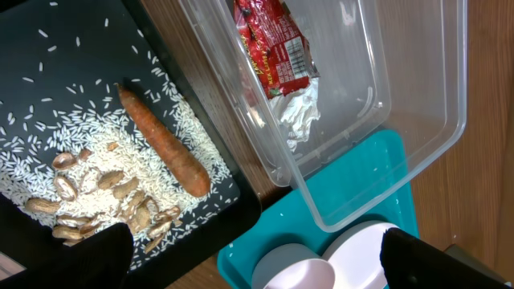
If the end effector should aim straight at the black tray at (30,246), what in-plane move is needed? Left 7.8 in and down 4.2 in
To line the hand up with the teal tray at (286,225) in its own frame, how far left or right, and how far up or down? Right 1.5 in and down 7.2 in
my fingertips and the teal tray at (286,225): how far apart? About 10.8 in
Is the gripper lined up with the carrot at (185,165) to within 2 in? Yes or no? No
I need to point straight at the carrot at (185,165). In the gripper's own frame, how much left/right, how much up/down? Left 2.7 in and down 2.1 in
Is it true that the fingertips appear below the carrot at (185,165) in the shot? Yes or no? Yes
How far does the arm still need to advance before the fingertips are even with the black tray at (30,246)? About 3.7 in
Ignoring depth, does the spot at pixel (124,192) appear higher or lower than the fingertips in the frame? Higher
